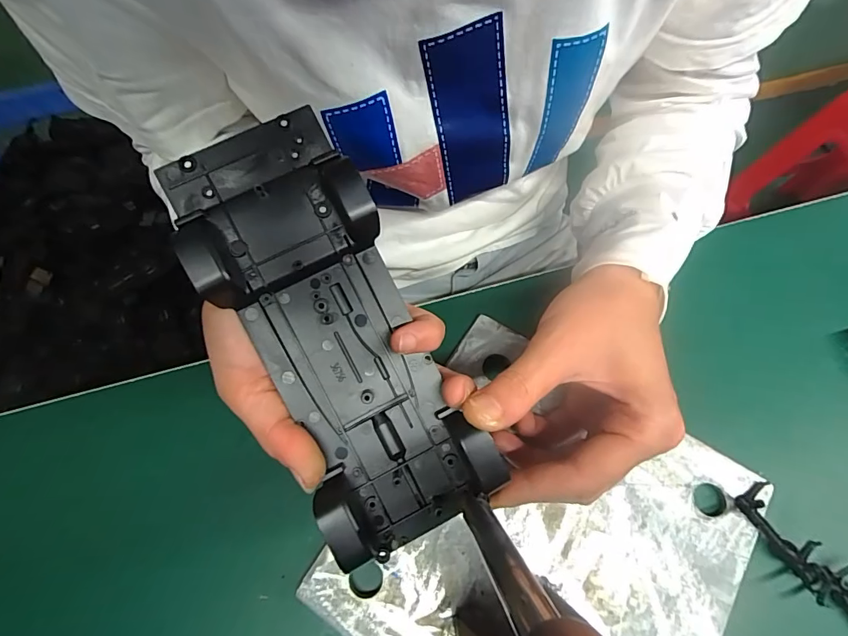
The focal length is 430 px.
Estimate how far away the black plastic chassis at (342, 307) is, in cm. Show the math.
Endpoints: (233, 136), (431, 530)
Actual span ≈ 19.0 cm
Apparent span = √((431 - 233)² + (530 - 136)²) = 441 px
Depth = focal length × actual span / apparent span = 430 × 19.0 / 441 = 18.5 cm
